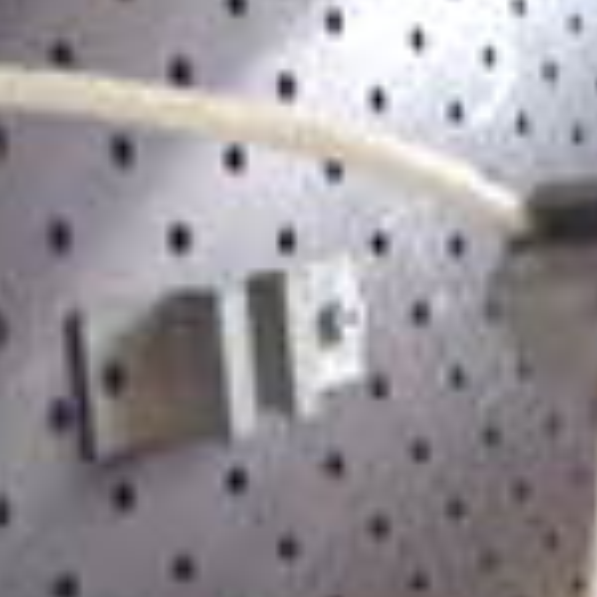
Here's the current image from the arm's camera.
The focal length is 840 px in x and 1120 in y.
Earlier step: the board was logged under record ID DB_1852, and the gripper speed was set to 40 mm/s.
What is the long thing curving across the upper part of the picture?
It is a cream-coloured cable.
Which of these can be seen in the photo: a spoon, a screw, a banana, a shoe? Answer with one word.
Screw
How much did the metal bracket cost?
I can't tell what the bracket cost from a photo.
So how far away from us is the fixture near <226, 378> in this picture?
approx. 8.2 inches
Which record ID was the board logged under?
The board was logged under record ID DB_1852.
